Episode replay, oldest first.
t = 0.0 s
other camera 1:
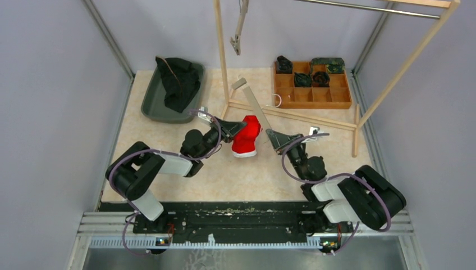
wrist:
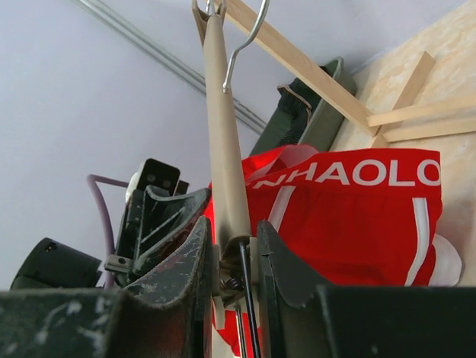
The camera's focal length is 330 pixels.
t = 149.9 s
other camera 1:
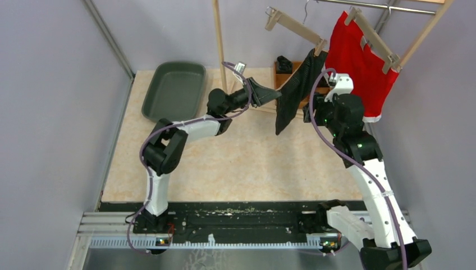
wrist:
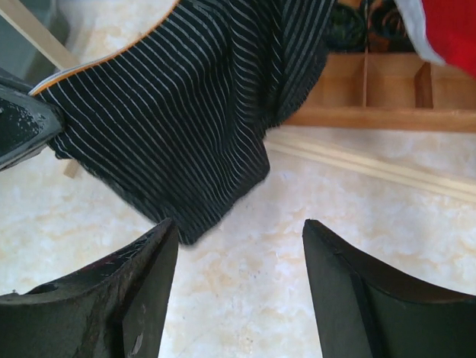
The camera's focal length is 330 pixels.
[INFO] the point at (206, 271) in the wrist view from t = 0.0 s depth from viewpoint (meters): 0.087
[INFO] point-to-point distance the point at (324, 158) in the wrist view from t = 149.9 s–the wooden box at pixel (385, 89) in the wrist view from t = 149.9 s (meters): 0.141
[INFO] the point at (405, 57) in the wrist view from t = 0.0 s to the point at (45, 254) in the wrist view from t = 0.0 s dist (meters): 0.573
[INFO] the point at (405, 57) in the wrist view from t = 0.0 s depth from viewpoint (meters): 0.529
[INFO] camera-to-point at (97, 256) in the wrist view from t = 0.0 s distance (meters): 0.771
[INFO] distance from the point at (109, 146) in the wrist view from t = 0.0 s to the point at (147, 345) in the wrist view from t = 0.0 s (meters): 0.850
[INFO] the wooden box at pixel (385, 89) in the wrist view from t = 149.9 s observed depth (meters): 0.467
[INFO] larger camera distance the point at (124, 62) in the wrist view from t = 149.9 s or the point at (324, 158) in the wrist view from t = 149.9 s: point at (324, 158) in the wrist view from t = 149.9 s
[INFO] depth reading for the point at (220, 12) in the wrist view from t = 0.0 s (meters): 0.259
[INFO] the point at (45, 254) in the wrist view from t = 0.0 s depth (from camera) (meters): 0.303
